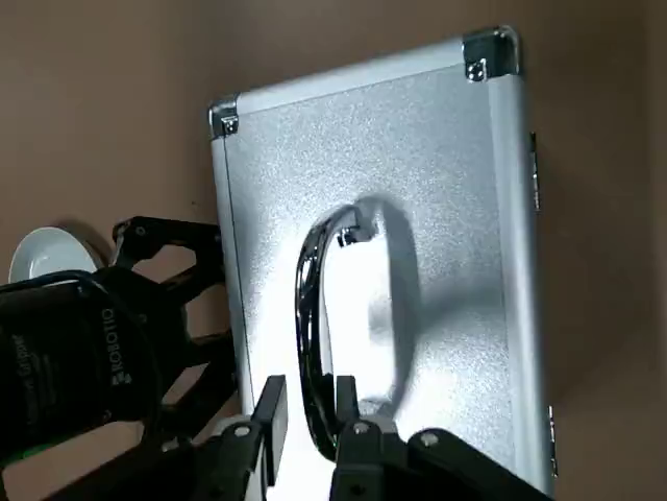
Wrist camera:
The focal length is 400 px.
At which pixel can you see the handle, and how far away, in mm? If something is missing from the image, reply not visible. Answer: [313, 312], 149 mm
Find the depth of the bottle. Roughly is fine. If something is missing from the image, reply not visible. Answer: not visible
Estimate the camera's range to the point at [469, 174]. Roughly is fine. Answer: 172 mm.
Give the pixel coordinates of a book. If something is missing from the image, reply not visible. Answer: not visible
How much distance separates the camera from the point at [40, 39]? Roughly is fine. Answer: 493 mm.
